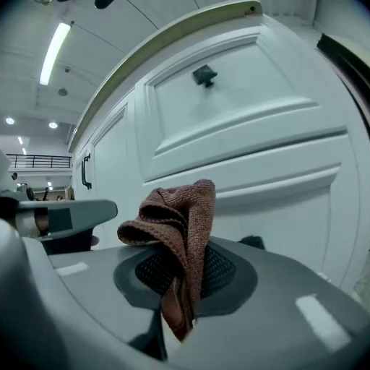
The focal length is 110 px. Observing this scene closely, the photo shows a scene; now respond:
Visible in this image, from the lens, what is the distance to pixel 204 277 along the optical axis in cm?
8.0

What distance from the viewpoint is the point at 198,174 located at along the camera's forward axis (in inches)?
4.92

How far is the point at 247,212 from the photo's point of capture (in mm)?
108

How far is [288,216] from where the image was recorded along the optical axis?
86 millimetres

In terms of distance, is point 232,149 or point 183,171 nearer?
point 232,149

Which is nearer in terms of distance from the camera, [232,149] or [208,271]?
[208,271]

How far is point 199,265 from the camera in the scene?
0.078m

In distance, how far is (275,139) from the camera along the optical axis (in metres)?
0.083

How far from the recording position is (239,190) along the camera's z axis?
0.104 m

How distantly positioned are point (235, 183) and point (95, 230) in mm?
476

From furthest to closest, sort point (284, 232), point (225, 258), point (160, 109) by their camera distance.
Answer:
point (160, 109) > point (284, 232) > point (225, 258)

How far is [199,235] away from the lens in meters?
0.080

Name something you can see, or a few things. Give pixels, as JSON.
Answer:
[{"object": "distant railing", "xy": [37, 160]}, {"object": "long ceiling strip light", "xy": [55, 51]}]

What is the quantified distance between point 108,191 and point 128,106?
0.212 metres

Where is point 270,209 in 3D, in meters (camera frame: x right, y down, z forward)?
(0.091, 0.027, 0.096)

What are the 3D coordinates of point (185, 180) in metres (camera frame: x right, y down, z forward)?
(0.000, -0.005, 0.134)

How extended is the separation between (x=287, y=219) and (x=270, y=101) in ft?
0.440

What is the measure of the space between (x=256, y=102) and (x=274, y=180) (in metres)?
0.092
